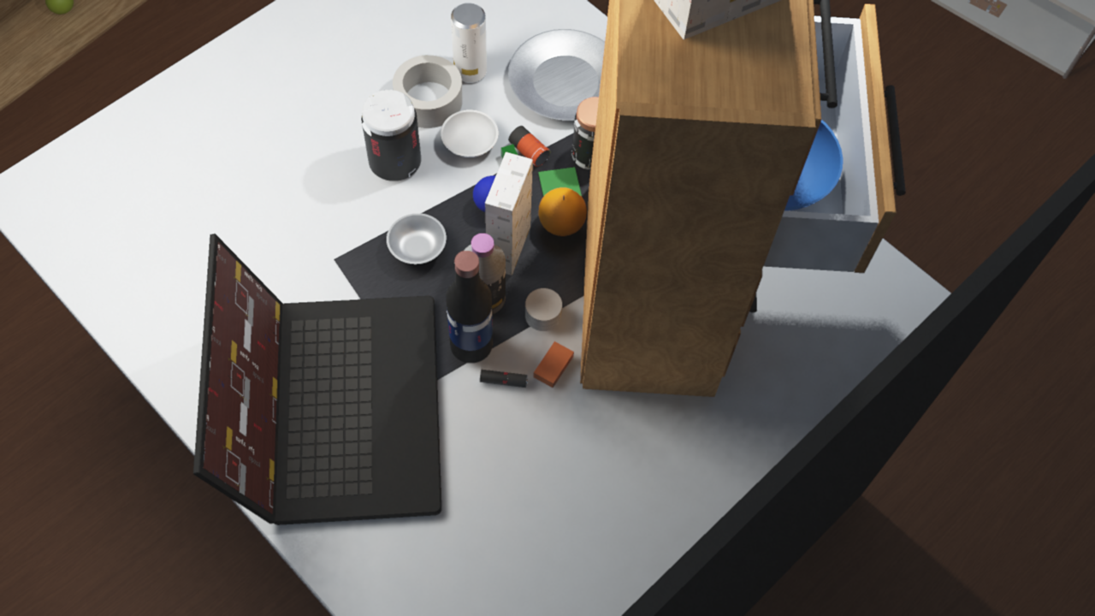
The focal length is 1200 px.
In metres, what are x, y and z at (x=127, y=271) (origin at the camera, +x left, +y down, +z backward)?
(0.608, -0.053, -1.733)

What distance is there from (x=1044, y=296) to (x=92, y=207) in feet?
6.449

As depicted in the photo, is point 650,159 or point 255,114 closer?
point 650,159

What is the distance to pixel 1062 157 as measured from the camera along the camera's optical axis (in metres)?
2.812

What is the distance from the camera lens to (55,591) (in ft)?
7.400

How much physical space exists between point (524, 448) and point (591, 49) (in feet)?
2.287

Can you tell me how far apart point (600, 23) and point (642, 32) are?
2.745ft

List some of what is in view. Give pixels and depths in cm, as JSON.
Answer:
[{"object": "tile", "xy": [559, 180], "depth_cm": 182.7}]

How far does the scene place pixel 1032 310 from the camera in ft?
8.569

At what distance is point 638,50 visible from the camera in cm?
116.2

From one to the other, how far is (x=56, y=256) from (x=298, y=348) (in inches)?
15.68

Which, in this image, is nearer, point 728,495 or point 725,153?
point 725,153

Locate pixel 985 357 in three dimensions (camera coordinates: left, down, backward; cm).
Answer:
(-93.6, 10.5, -255.4)

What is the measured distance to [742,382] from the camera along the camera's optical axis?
1680mm

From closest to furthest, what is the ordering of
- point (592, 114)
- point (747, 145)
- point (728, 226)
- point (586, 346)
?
1. point (747, 145)
2. point (728, 226)
3. point (586, 346)
4. point (592, 114)

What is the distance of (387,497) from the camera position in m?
1.569

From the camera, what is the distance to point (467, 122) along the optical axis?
186.9 cm

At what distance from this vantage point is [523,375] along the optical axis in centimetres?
165.6
